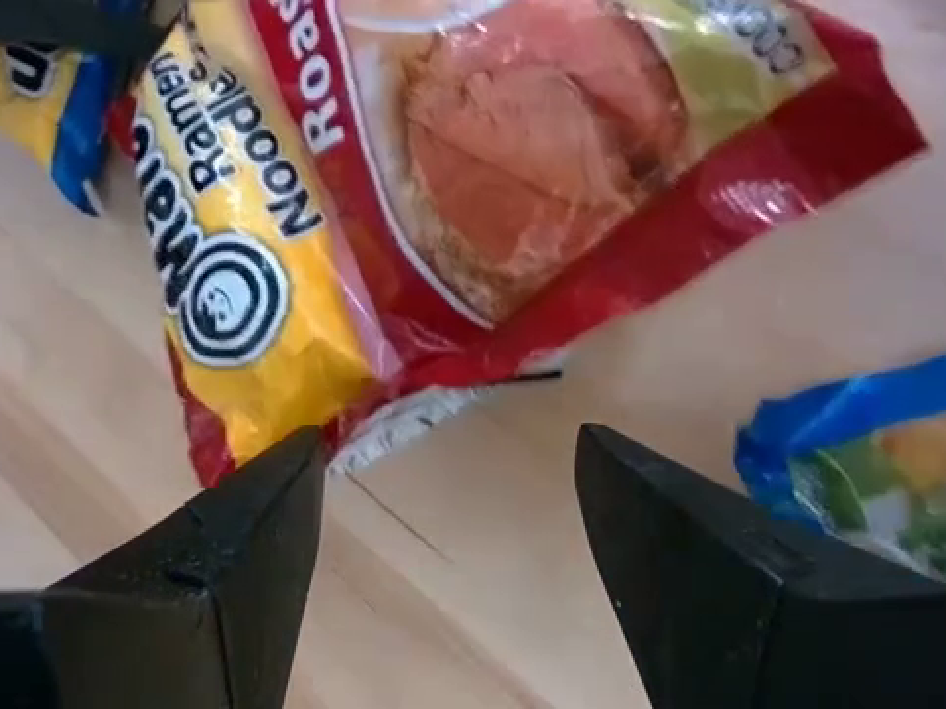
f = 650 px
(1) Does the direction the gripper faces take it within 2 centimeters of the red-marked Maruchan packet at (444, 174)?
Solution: nope
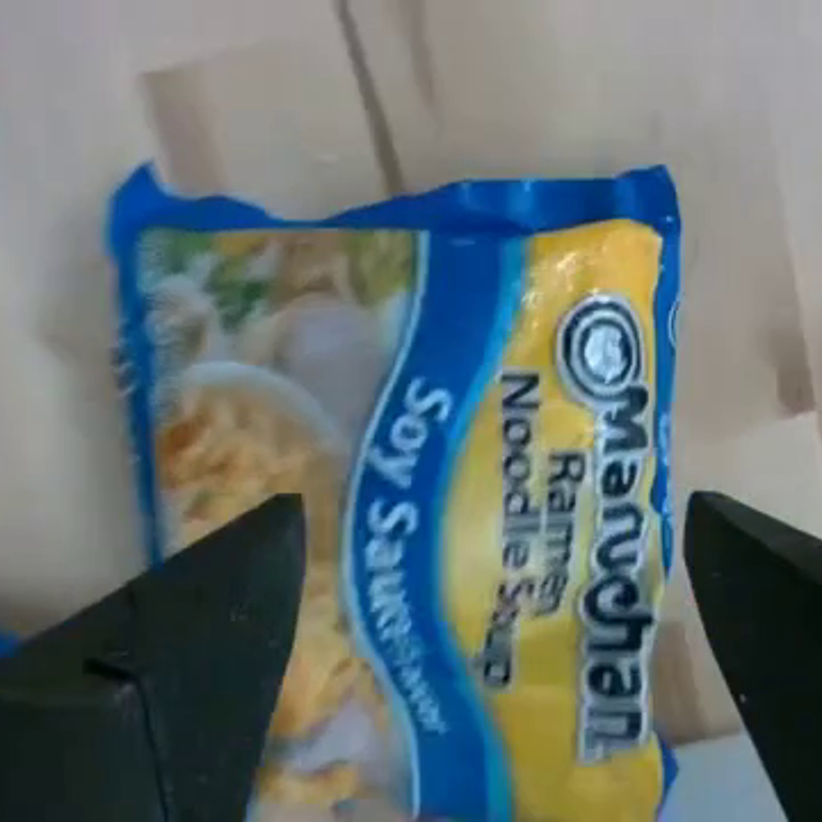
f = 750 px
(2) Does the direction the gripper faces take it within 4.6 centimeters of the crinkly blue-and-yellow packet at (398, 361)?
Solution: yep
